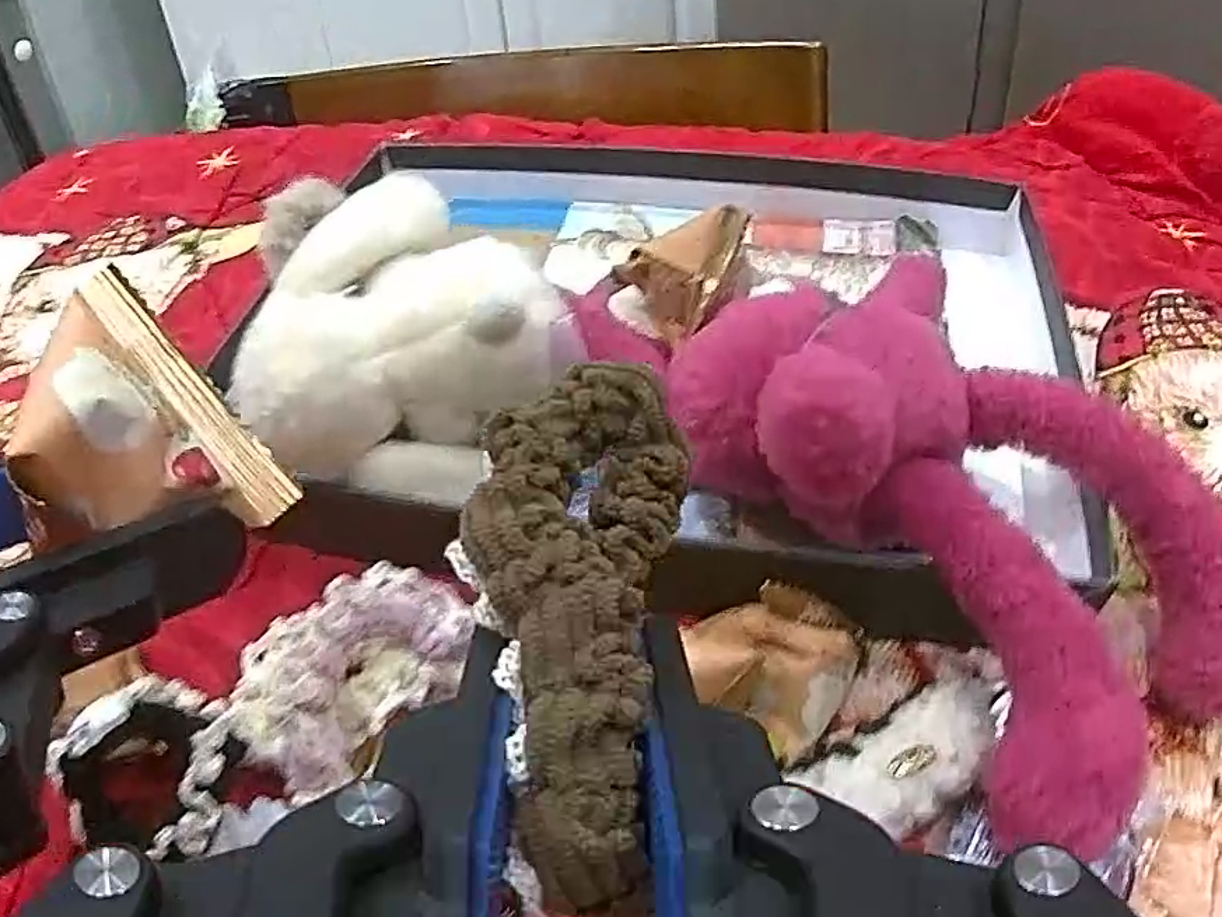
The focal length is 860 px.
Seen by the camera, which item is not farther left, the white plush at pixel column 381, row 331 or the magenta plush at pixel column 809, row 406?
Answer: The magenta plush
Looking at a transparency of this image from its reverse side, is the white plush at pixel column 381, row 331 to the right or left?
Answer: Right
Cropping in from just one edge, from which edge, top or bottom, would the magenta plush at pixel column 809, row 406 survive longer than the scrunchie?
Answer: Bottom
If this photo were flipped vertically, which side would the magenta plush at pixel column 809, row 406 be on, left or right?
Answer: Right
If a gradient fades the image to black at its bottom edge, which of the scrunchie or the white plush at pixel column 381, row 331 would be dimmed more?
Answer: The scrunchie
